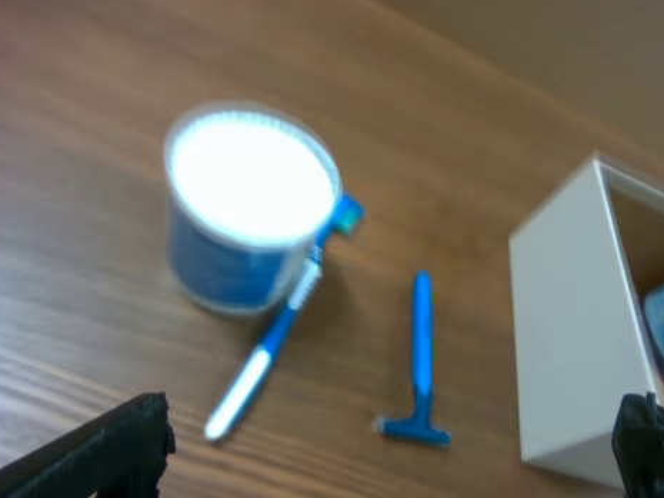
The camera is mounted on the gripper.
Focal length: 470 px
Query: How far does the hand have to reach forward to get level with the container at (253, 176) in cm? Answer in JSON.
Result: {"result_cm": 14.2}
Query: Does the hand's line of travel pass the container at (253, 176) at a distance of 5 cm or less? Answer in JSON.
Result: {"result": false}
